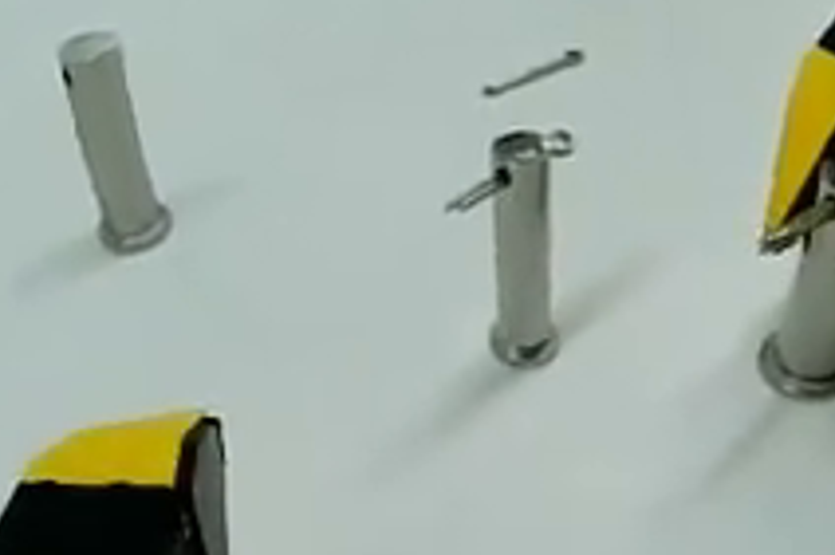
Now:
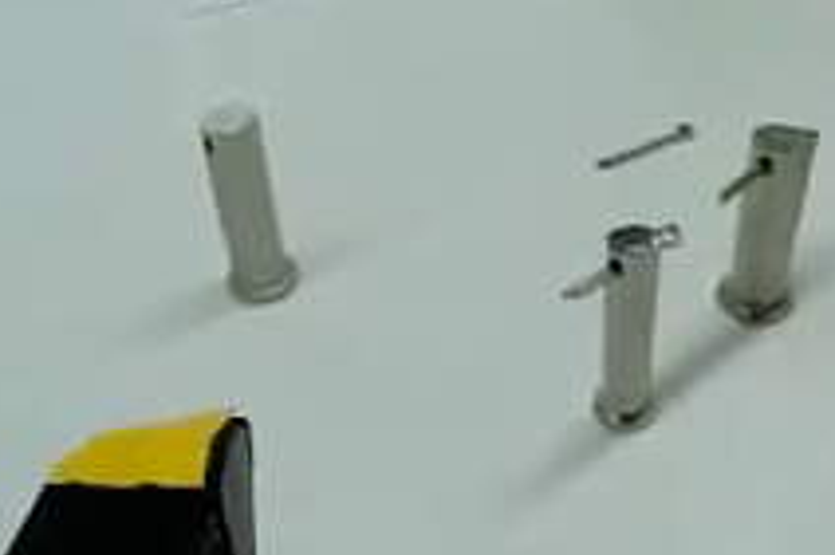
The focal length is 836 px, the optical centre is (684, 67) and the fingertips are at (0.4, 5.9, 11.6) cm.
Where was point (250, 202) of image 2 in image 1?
[115, 142]
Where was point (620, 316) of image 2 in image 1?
[508, 235]
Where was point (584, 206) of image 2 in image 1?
[466, 139]
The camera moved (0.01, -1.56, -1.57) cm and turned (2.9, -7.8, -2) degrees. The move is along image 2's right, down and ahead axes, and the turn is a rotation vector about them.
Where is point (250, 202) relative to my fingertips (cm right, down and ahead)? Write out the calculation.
Match in image 1: (115, 142)
Lens distortion: too large to triangulate
Depth by eye ≈ 23.4 cm
Right of the camera ≈ -13.6 cm
Down from the camera ≈ 4.2 cm
Offset = (right, down, depth) - fingertips = (-13.6, 4.2, 23.4) - (0.4, 5.9, 11.6) = (-14.0, -1.7, 11.8) cm
Would closing now pinch that exact spot? no
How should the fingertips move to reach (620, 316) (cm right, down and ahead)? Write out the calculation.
Match in image 1: (508, 235)
Lens distortion: too large to triangulate
Depth by eye ≈ 20.5 cm
Right of the camera ≈ -1.6 cm
Down from the camera ≈ 6.3 cm
Offset = (right, down, depth) - fingertips = (-1.6, 6.3, 20.5) - (0.4, 5.9, 11.6) = (-2.0, 0.4, 8.9) cm
Would closing now pinch that exact spot? no
